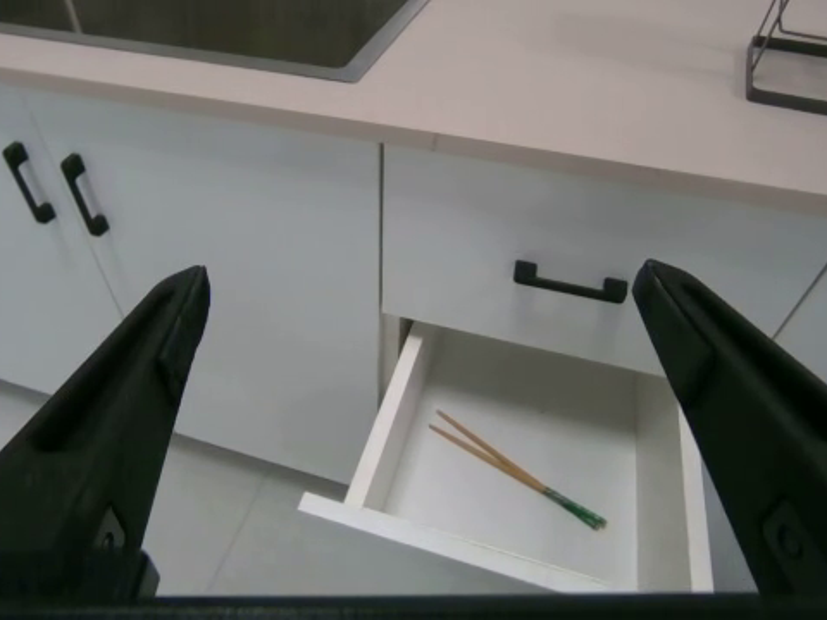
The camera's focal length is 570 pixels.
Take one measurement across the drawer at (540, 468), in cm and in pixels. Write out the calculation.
True size ~ 32.4 cm
Opposite edges: (372, 430), (703, 506)
Size in the image = sqrt((703 - 372)**2 + (506 - 430)**2) = 340 px
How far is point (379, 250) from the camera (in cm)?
57.8
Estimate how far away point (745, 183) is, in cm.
41.4
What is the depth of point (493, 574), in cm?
46.1
